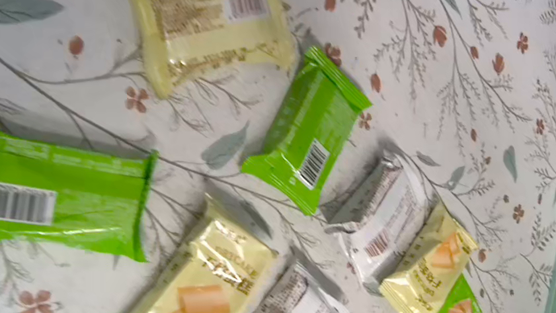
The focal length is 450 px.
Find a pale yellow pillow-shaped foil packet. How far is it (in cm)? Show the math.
Position in the image: (205, 29)
Edge pixels: (140, 36), (282, 5)
Size in pixels = √((282 − 140)² + (36 − 5)²) = 145 px
True size ≈ 7.8 cm
Distance from the camera = focal length × true size / size in pixels = 450 × 7.8 / 145 = 24.2 cm
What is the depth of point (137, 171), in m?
0.21
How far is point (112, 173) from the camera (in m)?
0.21
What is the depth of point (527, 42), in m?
0.41
